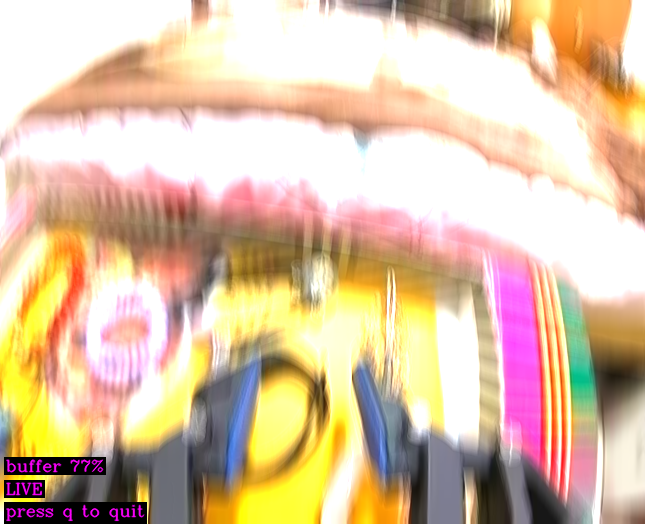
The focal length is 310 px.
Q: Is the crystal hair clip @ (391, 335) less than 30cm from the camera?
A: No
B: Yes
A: B
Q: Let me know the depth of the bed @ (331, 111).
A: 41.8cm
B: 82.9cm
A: A
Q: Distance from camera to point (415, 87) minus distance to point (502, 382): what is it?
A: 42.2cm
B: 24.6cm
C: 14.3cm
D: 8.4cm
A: A
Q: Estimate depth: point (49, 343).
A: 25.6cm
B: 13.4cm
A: B
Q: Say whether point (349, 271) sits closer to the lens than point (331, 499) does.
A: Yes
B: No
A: B
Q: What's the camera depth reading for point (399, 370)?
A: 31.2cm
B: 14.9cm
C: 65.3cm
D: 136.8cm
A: B
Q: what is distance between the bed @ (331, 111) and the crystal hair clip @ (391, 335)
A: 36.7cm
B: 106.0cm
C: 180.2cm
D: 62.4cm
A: A
